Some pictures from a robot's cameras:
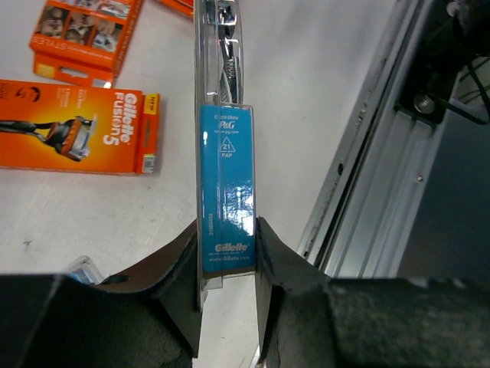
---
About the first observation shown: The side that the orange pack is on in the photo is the left.
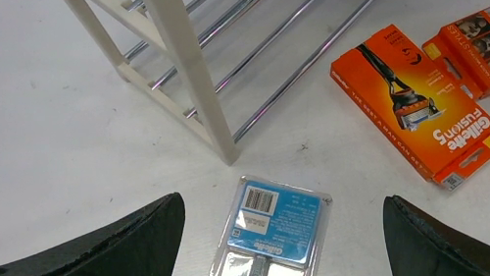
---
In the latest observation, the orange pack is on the right.
